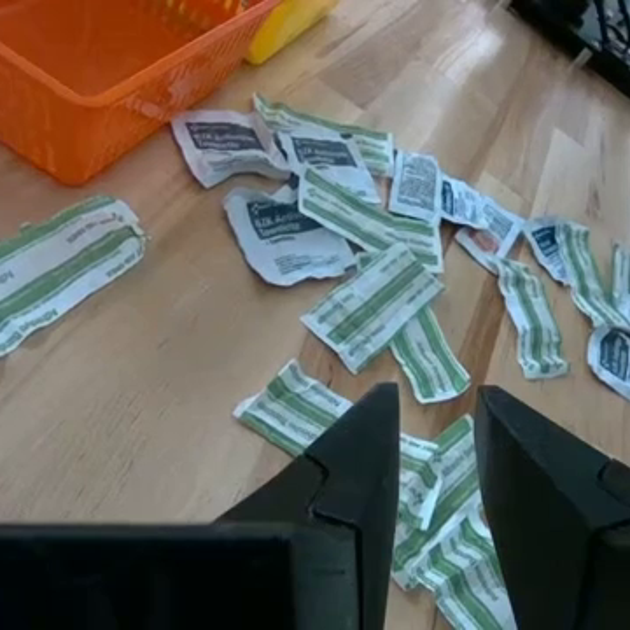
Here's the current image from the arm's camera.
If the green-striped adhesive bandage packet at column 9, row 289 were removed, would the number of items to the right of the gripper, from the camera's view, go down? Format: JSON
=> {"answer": "no"}
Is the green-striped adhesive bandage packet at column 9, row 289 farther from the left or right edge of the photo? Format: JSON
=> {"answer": "right"}
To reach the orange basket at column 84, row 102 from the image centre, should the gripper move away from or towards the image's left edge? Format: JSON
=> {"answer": "towards"}
